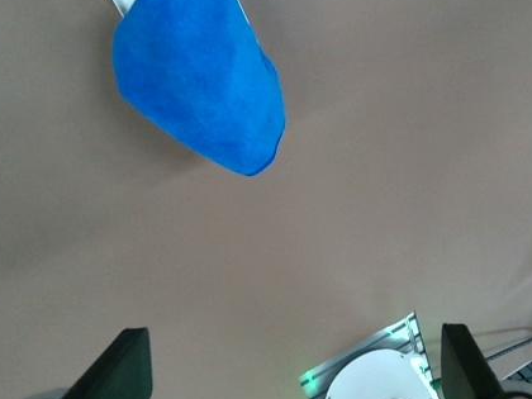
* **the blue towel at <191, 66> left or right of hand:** left
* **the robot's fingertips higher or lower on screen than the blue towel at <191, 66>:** lower
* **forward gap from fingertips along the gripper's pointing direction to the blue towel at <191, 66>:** 20.8 centimetres
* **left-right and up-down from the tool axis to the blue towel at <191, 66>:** left 9.2 centimetres, up 10.5 centimetres
